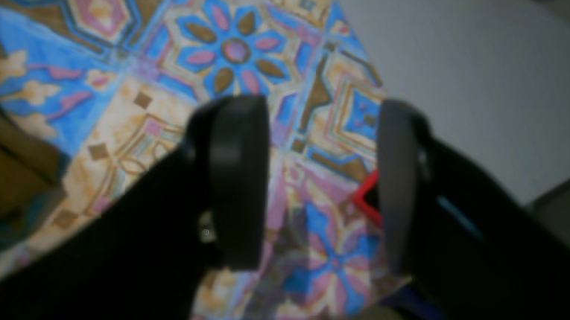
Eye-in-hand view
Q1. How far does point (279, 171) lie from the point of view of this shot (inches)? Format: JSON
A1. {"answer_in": 8.5}

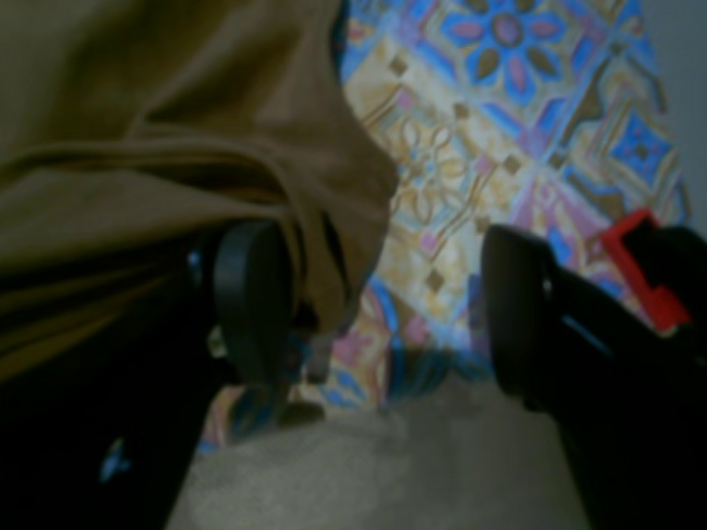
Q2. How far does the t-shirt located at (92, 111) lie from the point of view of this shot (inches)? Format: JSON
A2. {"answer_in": 5.0}

